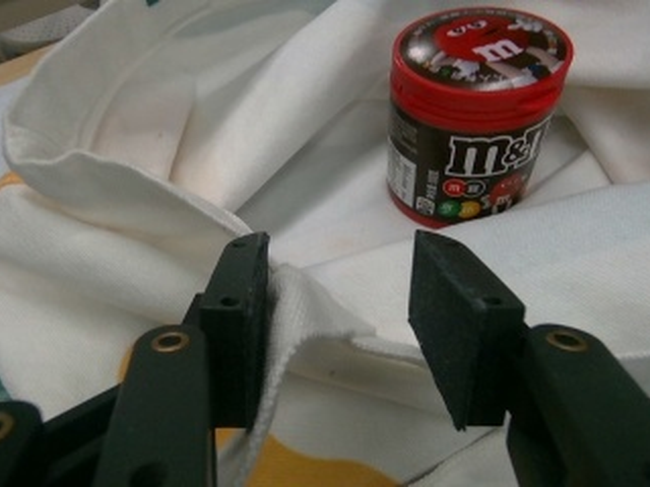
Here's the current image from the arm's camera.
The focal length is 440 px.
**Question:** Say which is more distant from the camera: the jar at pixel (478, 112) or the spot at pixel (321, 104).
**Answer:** The spot at pixel (321, 104)

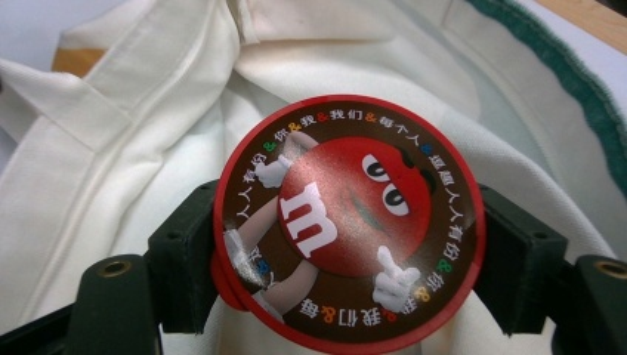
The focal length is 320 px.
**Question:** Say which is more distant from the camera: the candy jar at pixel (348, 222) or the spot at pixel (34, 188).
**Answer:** The spot at pixel (34, 188)

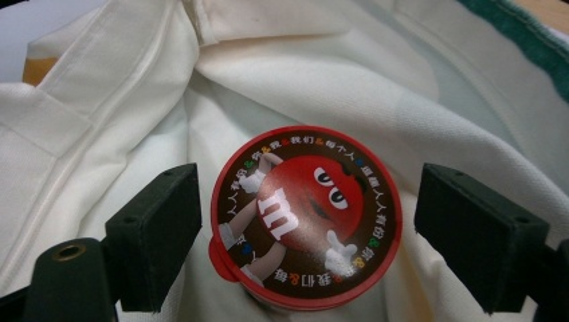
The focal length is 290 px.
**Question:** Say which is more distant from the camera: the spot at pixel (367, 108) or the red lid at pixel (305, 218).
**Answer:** The spot at pixel (367, 108)

